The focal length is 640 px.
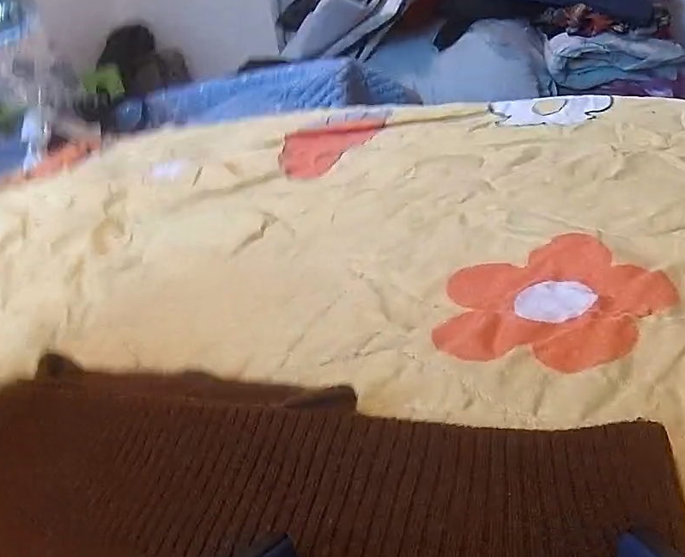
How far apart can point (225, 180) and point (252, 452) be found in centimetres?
33.6

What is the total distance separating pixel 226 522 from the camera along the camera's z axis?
0.501 ft

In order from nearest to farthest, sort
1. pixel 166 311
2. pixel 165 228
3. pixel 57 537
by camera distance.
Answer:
pixel 57 537, pixel 166 311, pixel 165 228

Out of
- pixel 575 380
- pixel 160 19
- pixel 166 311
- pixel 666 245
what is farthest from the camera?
pixel 160 19

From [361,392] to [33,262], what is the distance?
332 millimetres

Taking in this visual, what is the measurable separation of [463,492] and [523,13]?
1.842 metres

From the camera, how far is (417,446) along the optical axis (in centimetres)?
17.5

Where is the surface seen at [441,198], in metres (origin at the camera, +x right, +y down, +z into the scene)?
(0.055, -0.046, 0.363)

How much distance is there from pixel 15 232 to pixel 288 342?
0.417 m

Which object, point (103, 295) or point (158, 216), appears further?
point (158, 216)

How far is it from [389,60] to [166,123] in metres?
0.982

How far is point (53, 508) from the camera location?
0.593 ft

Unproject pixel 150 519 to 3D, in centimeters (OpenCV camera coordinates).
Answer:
(-5.4, 6.2, 15.9)

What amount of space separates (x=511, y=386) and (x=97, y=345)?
0.209 m

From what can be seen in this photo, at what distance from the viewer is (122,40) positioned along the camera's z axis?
2.708 metres

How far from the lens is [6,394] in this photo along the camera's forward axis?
25.4 centimetres

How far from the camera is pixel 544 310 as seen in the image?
237 mm

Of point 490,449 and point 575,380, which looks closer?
point 490,449

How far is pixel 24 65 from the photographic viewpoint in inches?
86.32

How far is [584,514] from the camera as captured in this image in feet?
0.426

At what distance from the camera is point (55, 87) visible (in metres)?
2.297

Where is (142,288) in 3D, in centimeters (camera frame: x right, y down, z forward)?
(-11.4, 0.2, 35.3)
